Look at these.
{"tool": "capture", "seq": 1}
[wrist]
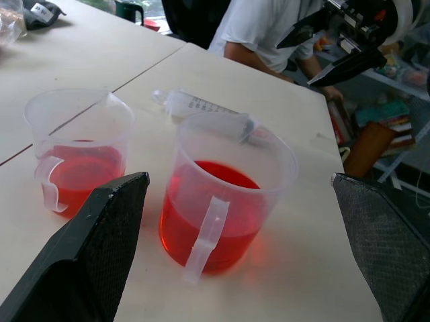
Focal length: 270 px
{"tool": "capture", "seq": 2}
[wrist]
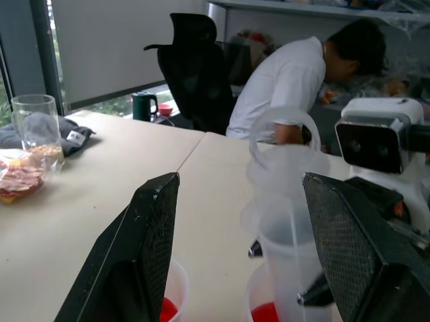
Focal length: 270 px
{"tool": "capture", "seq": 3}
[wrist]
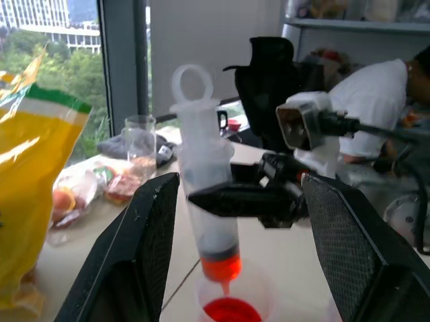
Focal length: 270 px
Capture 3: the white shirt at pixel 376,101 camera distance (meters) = 0.859
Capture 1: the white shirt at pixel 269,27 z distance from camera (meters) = 0.864
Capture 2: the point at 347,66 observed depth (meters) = 0.995
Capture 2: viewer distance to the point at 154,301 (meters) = 0.070
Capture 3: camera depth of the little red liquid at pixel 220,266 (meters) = 0.223
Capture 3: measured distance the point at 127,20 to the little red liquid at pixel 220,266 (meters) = 0.969
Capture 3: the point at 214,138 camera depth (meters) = 0.195
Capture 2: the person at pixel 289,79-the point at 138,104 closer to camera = person at pixel 289,79
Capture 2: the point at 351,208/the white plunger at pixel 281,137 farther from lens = white plunger at pixel 281,137
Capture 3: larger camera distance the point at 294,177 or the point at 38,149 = point at 38,149
